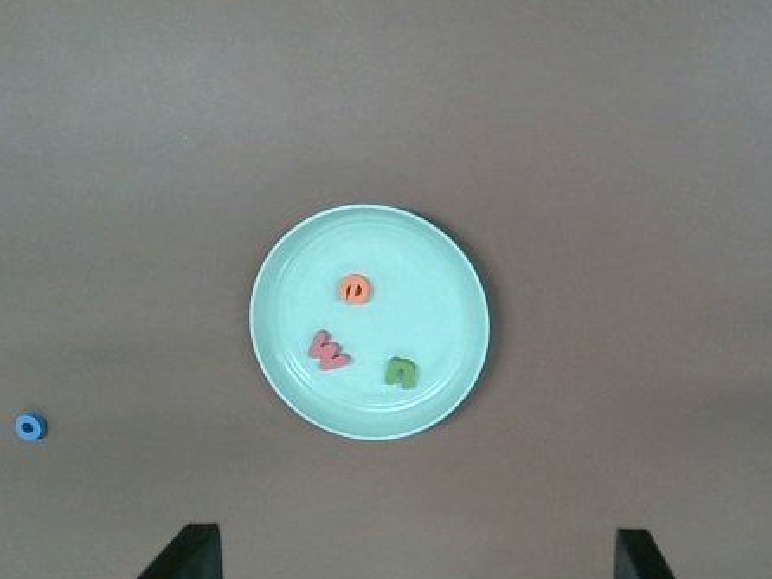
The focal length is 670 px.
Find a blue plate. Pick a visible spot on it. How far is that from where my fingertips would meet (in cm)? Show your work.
Where the fingertips would meet: pixel (423, 543), depth ≈ 16.4 cm
Blue plate: pixel (423, 321), depth ≈ 56.2 cm
Ahead = object depth − fingertip depth = 56.2 − 16.4 = 39.8 cm
Right of the fingertips ≈ -2.7 cm
Down from the fingertips ≈ -4.1 cm
Straight-line distance = √(ahead² + right² + down²) = √(39.8² + (-2.7)² + (-4.1)²) = 40.1 cm
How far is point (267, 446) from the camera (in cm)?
60.3
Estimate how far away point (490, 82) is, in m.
0.523
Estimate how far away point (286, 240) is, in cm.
53.6
